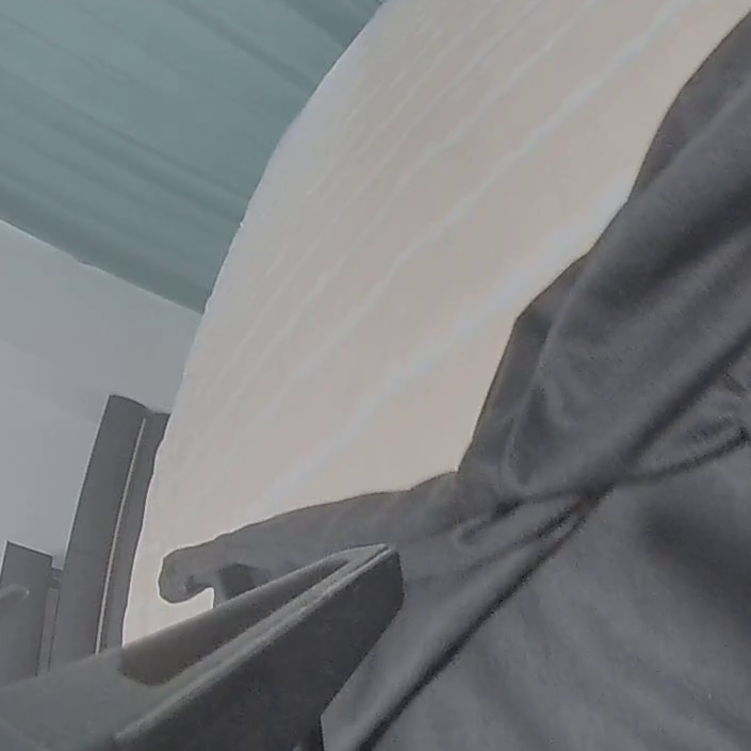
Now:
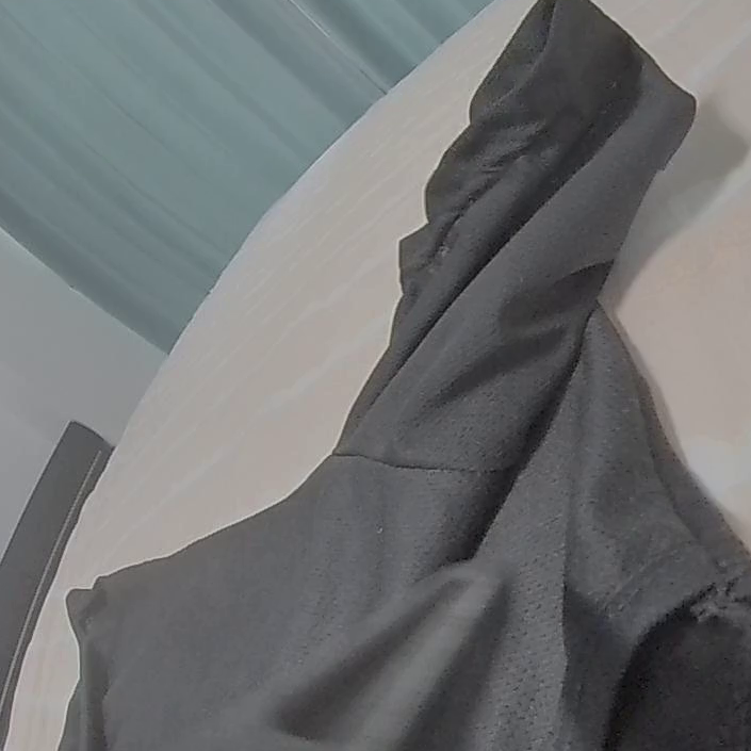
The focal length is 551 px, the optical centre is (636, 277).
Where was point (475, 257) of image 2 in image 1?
moved
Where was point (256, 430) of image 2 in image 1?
[404, 272]
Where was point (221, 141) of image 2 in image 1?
[217, 81]
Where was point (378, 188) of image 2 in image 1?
[454, 48]
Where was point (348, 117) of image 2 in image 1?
[347, 34]
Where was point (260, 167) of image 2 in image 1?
[262, 101]
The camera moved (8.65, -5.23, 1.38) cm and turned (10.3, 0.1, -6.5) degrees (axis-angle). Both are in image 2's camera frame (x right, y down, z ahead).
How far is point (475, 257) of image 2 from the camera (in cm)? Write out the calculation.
Match in image 1: it moved, so can't triangulate
Estimated depth ≈ 16.5 cm
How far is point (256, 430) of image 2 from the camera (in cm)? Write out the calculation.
Match in image 1: (404, 272)
Lens distortion: too large to triangulate
Estimated depth ≈ 26.7 cm
